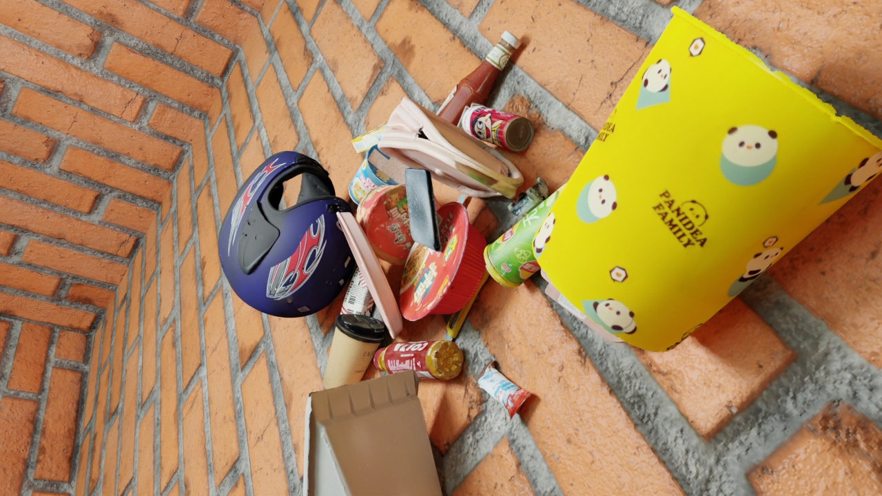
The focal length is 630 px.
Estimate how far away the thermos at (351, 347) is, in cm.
111.1
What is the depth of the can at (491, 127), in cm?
100.5
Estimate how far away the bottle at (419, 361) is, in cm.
98.1
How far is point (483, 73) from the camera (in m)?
1.05
